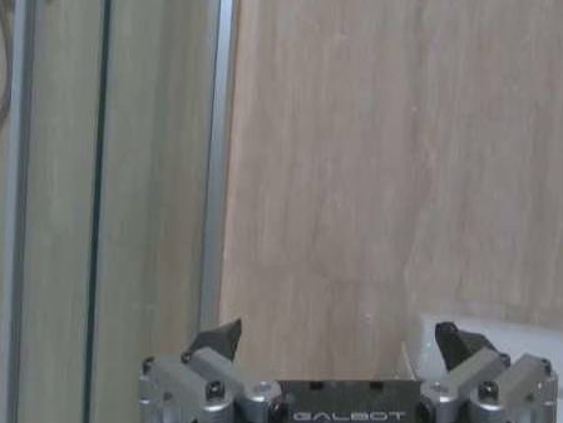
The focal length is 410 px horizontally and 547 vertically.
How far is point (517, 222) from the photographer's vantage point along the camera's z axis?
744 mm

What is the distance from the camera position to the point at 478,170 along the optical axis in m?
0.75

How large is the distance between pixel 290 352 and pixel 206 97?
0.40 metres

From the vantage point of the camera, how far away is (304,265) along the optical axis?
2.639 ft

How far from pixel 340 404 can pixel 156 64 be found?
2.309ft

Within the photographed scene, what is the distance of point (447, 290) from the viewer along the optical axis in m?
0.77

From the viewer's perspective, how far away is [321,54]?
781 mm

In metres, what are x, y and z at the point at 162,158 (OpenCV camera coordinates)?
(-0.211, -0.071, 0.757)

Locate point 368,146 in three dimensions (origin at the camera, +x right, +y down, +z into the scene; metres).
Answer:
(0.169, -0.095, 0.775)

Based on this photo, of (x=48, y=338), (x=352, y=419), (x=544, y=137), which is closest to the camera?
(x=352, y=419)

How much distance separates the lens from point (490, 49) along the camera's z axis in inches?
28.86

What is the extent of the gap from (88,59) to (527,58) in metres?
0.84

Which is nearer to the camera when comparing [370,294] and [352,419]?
[352,419]

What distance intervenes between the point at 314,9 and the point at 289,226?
1.047 ft

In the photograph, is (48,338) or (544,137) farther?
(48,338)

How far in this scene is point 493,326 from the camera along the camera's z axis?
2.157 ft

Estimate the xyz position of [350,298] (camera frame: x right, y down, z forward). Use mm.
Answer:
(138, 128, 796)

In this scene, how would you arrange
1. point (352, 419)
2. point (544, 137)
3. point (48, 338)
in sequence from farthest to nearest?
1. point (48, 338)
2. point (544, 137)
3. point (352, 419)

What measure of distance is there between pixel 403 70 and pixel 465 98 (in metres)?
0.13

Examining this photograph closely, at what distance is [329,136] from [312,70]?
10.0 cm

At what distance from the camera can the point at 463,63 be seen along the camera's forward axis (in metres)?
0.74

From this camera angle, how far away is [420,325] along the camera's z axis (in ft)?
2.16

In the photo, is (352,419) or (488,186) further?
(488,186)
